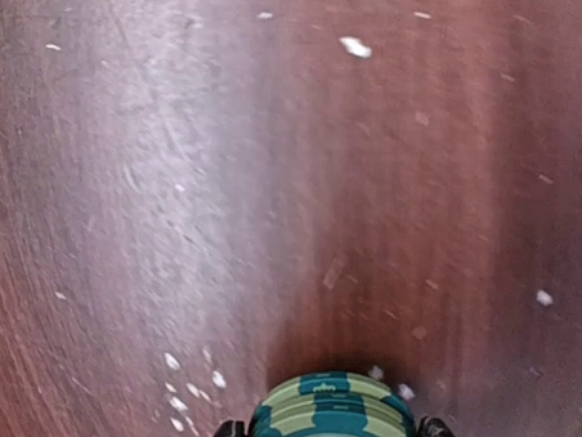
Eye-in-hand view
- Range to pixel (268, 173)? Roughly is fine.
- 9 cm
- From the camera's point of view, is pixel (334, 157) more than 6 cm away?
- yes
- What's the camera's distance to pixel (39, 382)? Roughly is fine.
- 12 cm
